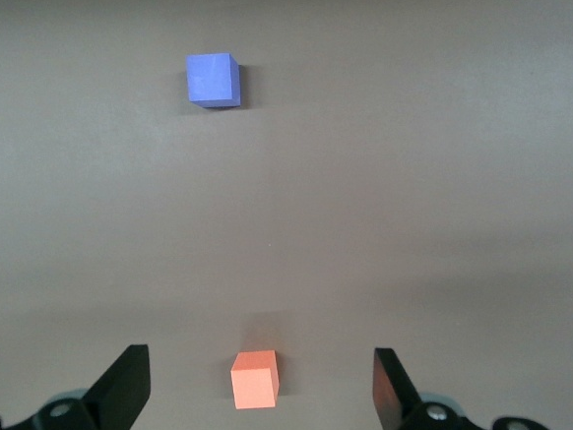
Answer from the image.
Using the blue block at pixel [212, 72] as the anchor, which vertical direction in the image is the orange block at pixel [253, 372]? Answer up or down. Down
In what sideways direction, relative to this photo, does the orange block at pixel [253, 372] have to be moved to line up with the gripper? Right
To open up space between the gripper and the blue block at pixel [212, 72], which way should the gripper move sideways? Right
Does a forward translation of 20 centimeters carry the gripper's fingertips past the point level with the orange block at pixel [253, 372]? No
